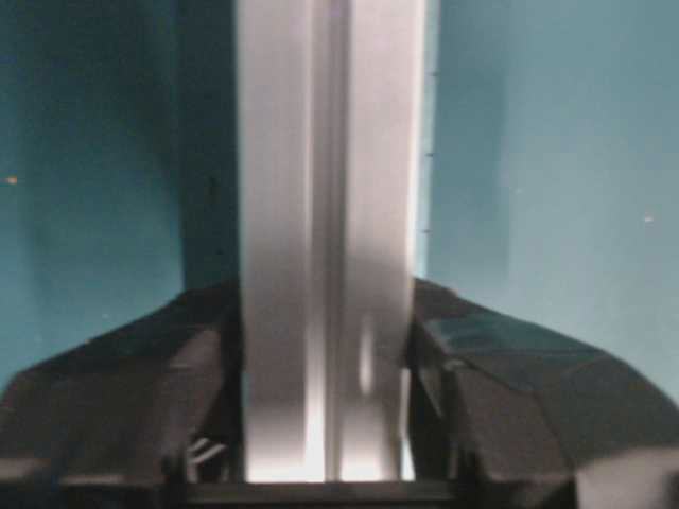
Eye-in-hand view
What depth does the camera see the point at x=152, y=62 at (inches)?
Maybe 6.2 inches.
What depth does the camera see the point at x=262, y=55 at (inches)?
Maybe 4.3 inches.
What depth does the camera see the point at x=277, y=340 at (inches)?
Maybe 4.6 inches.
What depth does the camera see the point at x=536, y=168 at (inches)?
Maybe 6.6 inches.
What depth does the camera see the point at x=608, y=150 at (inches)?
Maybe 6.6 inches.
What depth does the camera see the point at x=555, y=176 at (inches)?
Maybe 6.6 inches.
